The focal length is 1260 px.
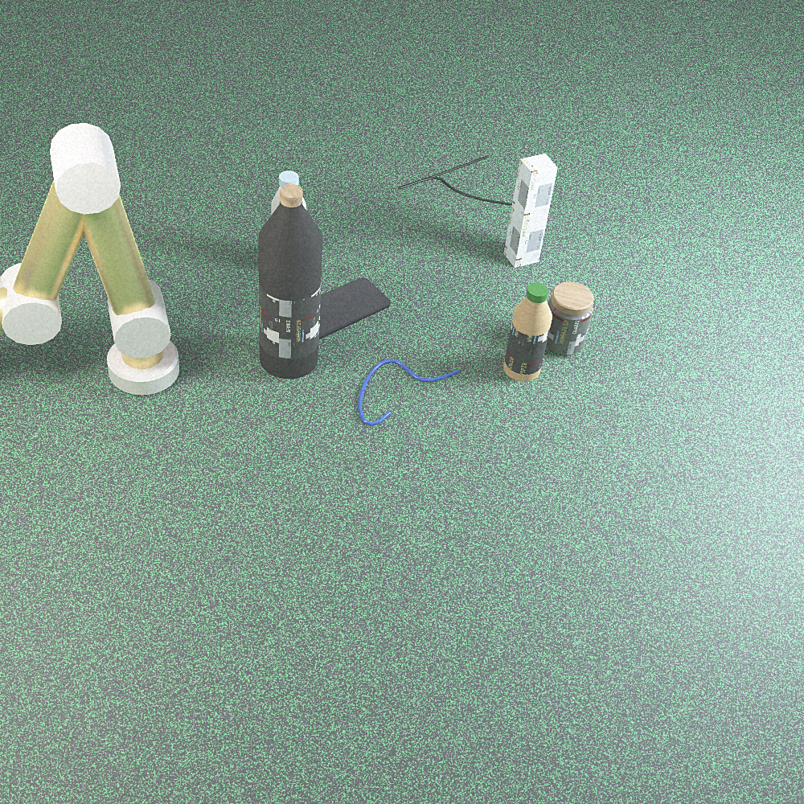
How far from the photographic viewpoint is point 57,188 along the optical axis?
1.529m

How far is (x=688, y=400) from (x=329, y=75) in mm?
1009

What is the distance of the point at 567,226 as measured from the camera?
2.161 m

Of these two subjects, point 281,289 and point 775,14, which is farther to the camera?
point 775,14

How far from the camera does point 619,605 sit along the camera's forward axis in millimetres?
1622

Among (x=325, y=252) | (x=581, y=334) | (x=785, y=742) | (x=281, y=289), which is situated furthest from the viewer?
(x=325, y=252)

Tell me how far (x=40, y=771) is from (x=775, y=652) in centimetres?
90.2

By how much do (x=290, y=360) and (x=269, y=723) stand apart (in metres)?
0.566

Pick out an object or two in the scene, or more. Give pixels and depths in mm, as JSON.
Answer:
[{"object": "box", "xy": [530, 210], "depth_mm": 1991}, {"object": "phone", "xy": [350, 305], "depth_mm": 1966}]

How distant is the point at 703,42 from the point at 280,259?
4.413ft

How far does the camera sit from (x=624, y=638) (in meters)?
1.587

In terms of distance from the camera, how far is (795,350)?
198.5cm

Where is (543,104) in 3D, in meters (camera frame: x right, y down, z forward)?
(0.271, -0.571, 2.416)

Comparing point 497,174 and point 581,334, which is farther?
point 497,174

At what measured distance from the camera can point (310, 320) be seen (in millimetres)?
1791

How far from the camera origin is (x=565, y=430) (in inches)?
71.98

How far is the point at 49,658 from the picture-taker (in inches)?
59.28

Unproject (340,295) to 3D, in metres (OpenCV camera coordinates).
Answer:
(-0.097, -0.168, 1.982)
